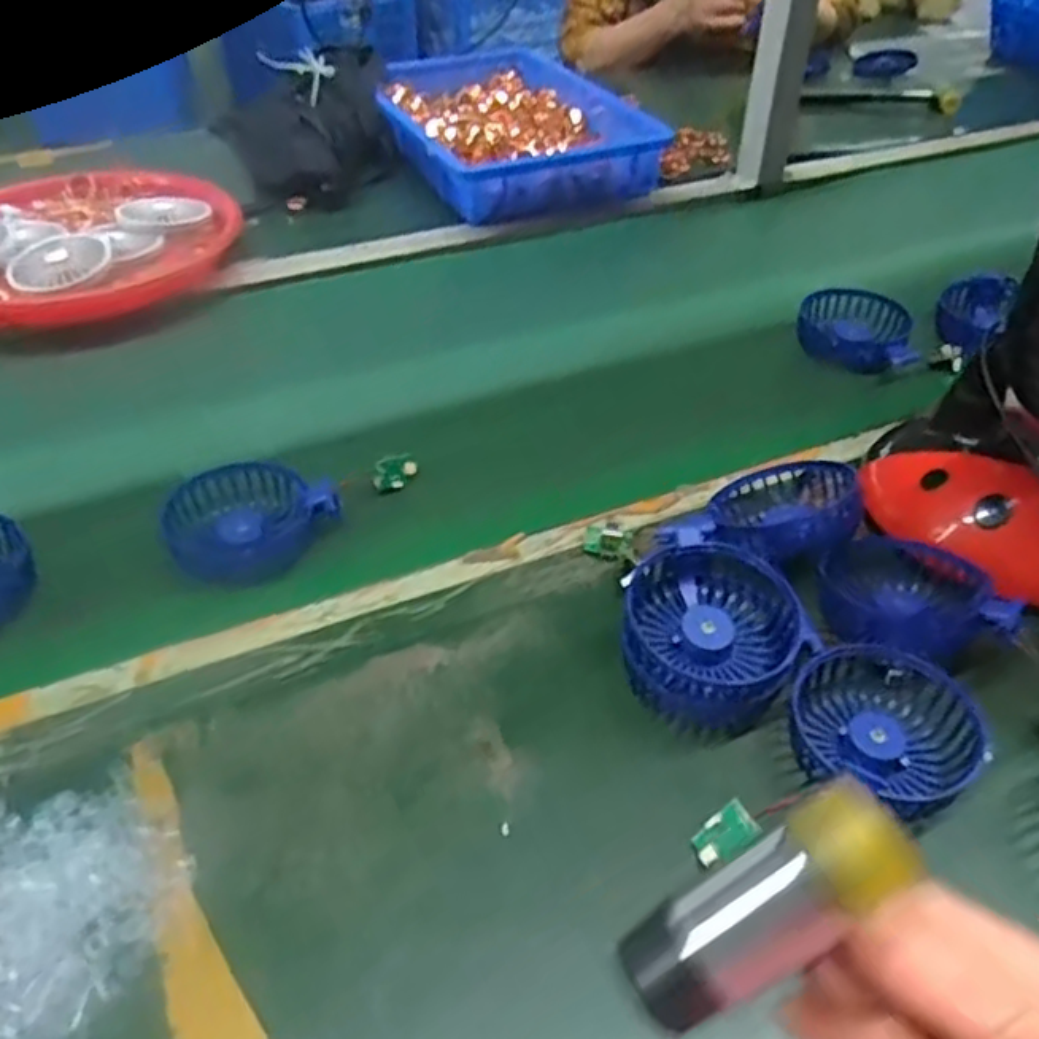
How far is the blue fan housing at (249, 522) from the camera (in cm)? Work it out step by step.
Edge pixels: (159, 520), (339, 520)
True size ≈ 11.4 cm
Size in the image = 339 - 159 = 180 px
Focal length ≈ 920 px
Distance = focal length · true size / size in the image = 920 · 11.4 / 180 = 58.3 cm
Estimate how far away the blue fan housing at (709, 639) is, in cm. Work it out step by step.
Edge pixels: (621, 643), (821, 643)
True size ≈ 10.8 cm
Size in the image = 821 - 621 = 200 px
Distance = focal length · true size / size in the image = 920 · 10.8 / 200 = 49.7 cm
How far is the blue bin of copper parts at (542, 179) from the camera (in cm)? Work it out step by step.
Edge pixels: (406, 159), (664, 122)
True size ≈ 29.8 cm
Size in the image = √((664 - 406)² + (159 - 122)²) = 261 px
Distance = focal length · true size / size in the image = 920 · 29.8 / 261 = 105.0 cm
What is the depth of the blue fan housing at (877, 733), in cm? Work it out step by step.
Edge pixels: (788, 733), (988, 733)
True size ≈ 10.2 cm
Size in the image = 988 - 788 = 200 px
Distance = focal length · true size / size in the image = 920 · 10.2 / 200 = 46.9 cm
